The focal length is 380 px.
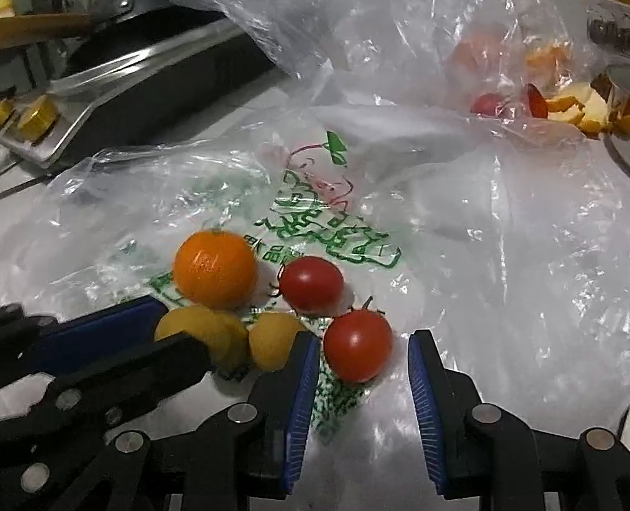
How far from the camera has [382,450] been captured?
123 millimetres

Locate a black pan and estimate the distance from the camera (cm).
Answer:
(119, 21), 35.9 cm

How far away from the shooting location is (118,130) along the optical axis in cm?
27.9

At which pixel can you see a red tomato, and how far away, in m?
(356, 345), 0.133 m

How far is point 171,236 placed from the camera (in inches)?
8.96

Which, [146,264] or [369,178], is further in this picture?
[146,264]

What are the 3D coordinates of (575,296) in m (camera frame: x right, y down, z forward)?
(0.087, 0.015, 0.107)

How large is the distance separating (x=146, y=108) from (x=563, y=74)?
37.7 cm

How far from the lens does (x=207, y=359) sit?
114mm

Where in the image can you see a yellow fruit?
[197, 327]

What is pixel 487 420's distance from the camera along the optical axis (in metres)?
0.070

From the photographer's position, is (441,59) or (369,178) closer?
(369,178)

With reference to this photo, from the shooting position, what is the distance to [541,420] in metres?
0.097

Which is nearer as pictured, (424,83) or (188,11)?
(424,83)

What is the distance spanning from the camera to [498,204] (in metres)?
0.115

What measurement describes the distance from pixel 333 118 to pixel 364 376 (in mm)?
136

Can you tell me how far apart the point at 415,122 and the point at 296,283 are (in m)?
0.102

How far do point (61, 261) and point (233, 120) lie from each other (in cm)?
21.3

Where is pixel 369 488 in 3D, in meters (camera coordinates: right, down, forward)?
(0.017, 0.081, 0.114)

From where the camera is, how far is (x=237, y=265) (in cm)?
16.8
